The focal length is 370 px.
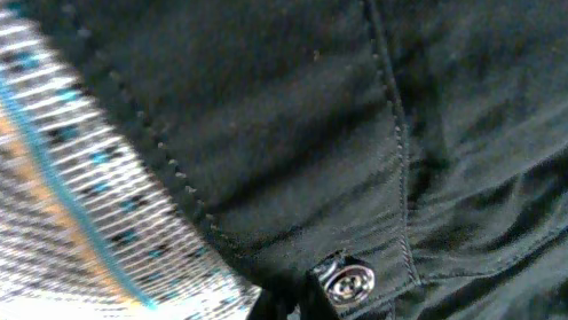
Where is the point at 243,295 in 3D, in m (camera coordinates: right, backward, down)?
(-0.011, -0.101, 0.037)

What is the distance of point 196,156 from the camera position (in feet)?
0.251

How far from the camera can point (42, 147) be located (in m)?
0.064

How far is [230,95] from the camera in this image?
7.3 cm

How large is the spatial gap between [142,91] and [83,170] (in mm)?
18

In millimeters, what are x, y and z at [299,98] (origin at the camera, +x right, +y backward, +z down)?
(3, -80, -13)

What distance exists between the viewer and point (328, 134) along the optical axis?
0.088 m

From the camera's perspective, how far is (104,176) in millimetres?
71

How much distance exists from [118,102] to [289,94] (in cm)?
3.3

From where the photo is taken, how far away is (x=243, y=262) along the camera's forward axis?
0.314 ft

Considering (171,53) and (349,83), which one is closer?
(171,53)

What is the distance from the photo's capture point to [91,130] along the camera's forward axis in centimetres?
6.6

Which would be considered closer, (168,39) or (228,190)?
(168,39)

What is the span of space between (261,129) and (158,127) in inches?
0.82

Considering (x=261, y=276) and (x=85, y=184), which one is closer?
(x=85, y=184)

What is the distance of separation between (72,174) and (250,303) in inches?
2.32

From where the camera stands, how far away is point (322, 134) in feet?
0.285

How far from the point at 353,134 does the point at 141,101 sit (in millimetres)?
49

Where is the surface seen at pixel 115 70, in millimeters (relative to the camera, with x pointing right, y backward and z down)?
(-28, -62, -15)

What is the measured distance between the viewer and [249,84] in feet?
0.241
